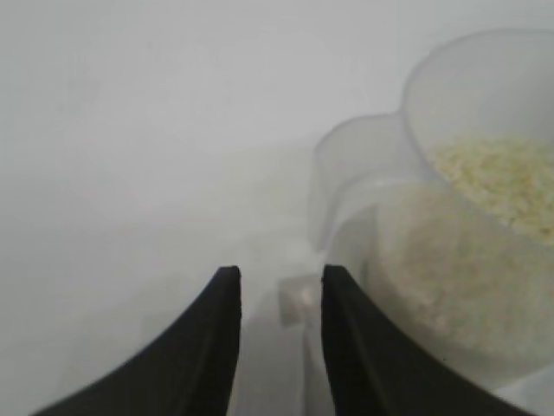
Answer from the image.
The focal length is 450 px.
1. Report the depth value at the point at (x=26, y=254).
161 millimeters.
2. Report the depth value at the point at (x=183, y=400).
63 millimeters.
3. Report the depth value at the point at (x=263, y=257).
164 millimeters.
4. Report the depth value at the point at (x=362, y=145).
203 millimeters.
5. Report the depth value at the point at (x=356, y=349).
80 millimeters.
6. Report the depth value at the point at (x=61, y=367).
136 millimeters.
